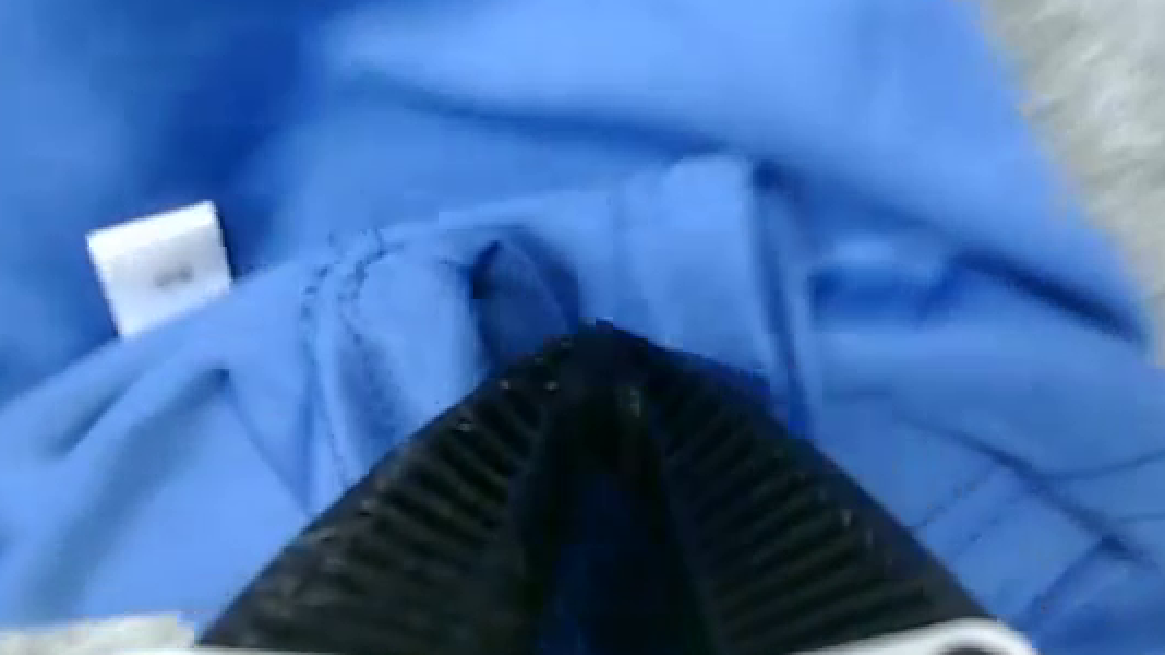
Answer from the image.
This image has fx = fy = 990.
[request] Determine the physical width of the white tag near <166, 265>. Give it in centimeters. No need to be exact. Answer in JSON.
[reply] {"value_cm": 2}
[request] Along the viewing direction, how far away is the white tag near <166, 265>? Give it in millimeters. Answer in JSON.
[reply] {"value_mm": 135}
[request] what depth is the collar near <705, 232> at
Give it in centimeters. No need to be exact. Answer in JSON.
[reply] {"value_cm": 13}
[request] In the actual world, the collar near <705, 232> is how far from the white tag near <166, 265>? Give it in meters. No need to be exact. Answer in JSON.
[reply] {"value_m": 0.07}
